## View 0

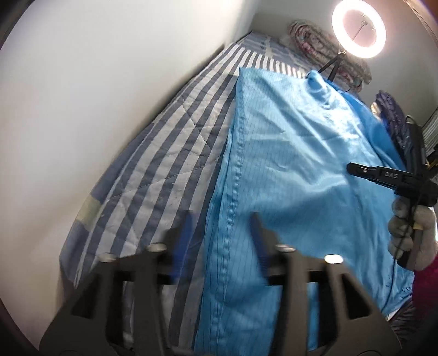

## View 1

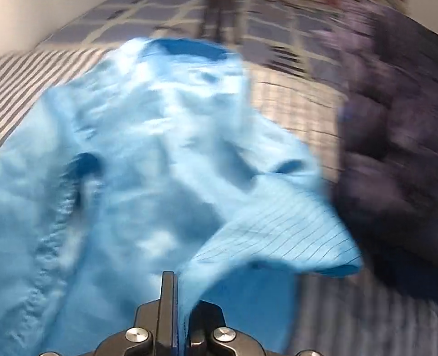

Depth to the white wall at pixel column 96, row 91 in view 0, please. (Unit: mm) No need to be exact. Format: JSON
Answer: {"answer_mm": 111}
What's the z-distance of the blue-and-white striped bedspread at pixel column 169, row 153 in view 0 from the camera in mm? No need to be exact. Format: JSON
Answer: {"answer_mm": 177}
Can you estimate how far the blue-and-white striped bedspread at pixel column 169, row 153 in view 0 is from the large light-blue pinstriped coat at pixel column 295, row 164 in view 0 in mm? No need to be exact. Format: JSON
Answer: {"answer_mm": 162}
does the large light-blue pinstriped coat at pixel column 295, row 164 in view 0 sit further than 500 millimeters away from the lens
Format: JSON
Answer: {"answer": false}
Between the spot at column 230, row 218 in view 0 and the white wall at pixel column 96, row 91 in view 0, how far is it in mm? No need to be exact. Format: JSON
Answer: {"answer_mm": 179}
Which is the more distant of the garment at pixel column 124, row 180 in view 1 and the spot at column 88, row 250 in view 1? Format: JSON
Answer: {"answer": "garment at pixel column 124, row 180 in view 1"}
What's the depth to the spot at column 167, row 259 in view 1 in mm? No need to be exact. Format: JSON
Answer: {"answer_mm": 209}
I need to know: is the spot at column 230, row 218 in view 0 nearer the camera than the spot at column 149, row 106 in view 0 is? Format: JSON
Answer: {"answer": true}
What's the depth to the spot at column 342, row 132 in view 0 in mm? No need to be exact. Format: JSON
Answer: {"answer_mm": 329}
